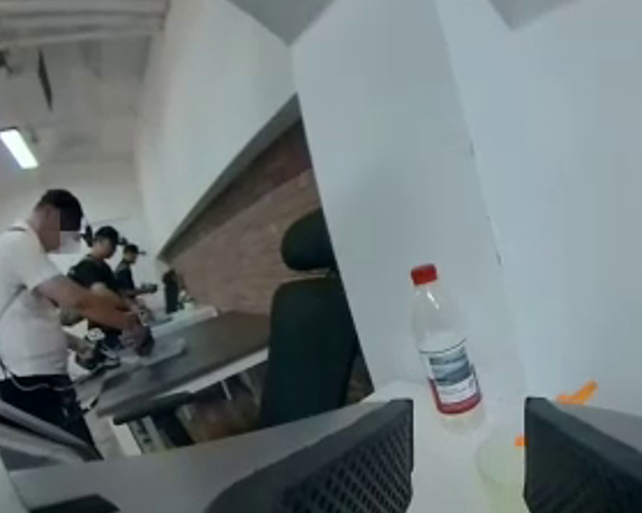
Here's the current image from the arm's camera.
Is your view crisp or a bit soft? It's a bit soft, with fine details such as the small print on the label blurred.
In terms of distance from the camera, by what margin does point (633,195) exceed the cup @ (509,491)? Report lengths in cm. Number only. 12.8
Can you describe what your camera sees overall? Between my two dark, textured gripper fingers is a white surface with a clear, red-capped bottle, a pale translucent container and something orange. Beyond it are a black high-backed chair and a long dark table, with people in dark caps standing along the left side. The room has white walls and a brick-patterned area, and the whole view is tilted.
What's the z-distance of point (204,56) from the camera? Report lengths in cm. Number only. 137.9
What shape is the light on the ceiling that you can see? It's a long, narrow rectangle.
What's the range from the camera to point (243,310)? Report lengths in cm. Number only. 205.3
